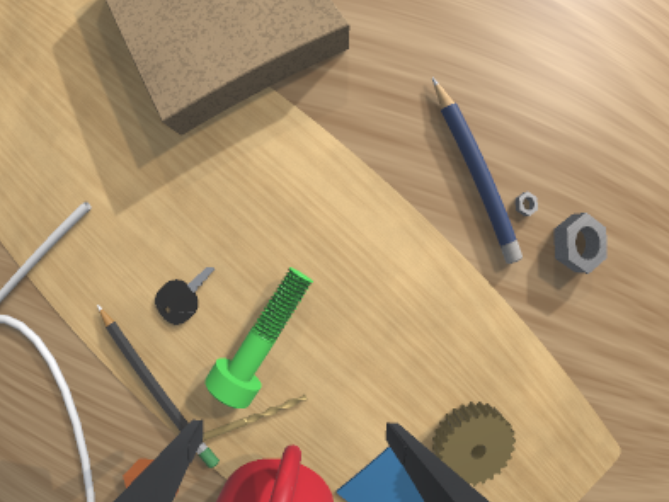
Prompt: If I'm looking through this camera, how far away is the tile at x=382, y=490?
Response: 23.1 centimeters

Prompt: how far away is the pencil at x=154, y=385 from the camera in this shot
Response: 22.5 centimeters

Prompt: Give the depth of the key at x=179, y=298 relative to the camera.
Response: 22.9 centimeters

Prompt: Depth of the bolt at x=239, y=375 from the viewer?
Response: 21.0 centimeters

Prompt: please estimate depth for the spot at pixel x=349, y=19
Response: 23.4 centimeters

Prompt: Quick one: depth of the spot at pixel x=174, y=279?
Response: 22.9 centimeters

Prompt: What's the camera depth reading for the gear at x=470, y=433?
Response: 21.3 centimeters

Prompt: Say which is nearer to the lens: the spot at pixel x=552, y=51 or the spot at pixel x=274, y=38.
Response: the spot at pixel x=274, y=38

